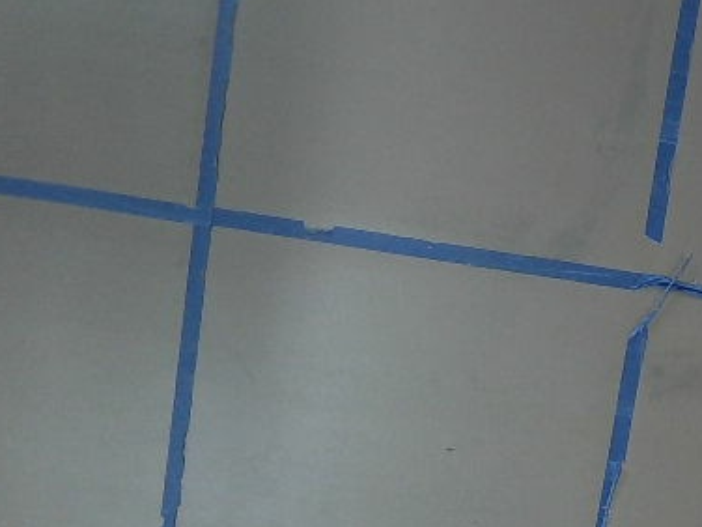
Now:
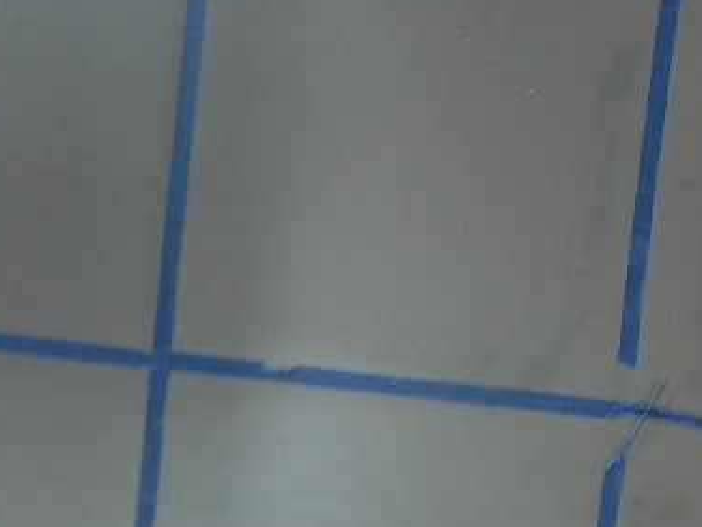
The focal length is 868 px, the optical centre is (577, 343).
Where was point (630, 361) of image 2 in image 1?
[656, 236]
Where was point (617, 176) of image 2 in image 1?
[652, 54]
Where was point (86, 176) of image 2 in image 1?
[138, 32]
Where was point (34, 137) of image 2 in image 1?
out of view
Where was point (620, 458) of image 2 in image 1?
[643, 328]
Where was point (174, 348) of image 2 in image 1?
[217, 205]
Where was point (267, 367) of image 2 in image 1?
[308, 226]
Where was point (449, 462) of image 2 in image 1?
[479, 325]
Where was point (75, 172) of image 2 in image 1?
[128, 28]
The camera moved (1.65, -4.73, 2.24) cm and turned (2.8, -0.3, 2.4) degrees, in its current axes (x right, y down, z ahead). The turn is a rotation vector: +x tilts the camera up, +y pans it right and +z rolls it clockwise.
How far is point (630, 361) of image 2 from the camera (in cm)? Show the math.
Match in image 1: (656, 236)
Lens distortion: small
Corrected for the turn = (656, 236) rotated by (-2.8, 0.3, -2.4) degrees = (657, 275)
Parallax in y = 275 − 361 = -86 px
Pixels from centre = 275 − 343 = -68 px
Depth = (focal length × move down − pixels from centre × move ahead) ÷ parallax = (868 × (-4.73) − (-68) × 2.24) ÷ (-86) = (-4105.64 − (-152.32)) ÷ (-86) = -3953.32 ÷ (-86) = 46.0 cm
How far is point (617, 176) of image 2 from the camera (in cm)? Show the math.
Match in image 1: (652, 54)
Lens distortion: small
Corrected for the turn = (652, 54) rotated by (-2.8, 0.3, -2.4) degrees = (644, 97)
Parallax in y = 97 − 176 = -79 px
Pixels from centre = 97 − 343 = -246 px
Depth = (focal length × move down − pixels from centre × move ahead) ÷ parallax = (868 × (-4.73) − (-246) × 2.24) ÷ (-79) = (-4105.64 − (-551.04)) ÷ (-79) = -3554.6 ÷ (-79) = 45.0 cm
